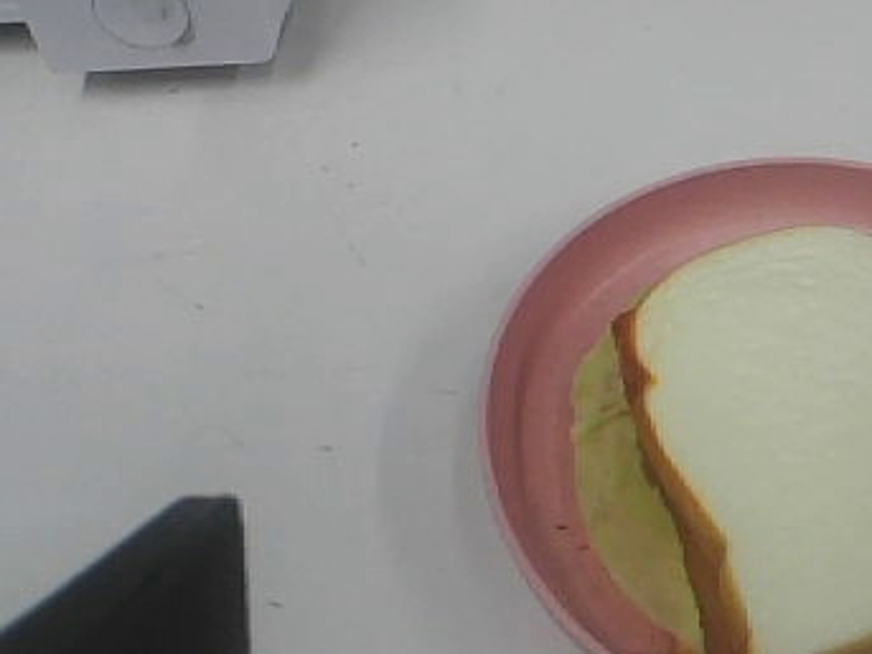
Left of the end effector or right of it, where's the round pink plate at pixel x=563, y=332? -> Left
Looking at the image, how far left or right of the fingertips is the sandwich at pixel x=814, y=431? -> Right by 6.1 centimeters
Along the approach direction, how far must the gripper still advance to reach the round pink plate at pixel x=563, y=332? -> 29.0 centimeters
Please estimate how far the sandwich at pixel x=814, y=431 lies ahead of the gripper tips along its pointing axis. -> 21.1 centimeters
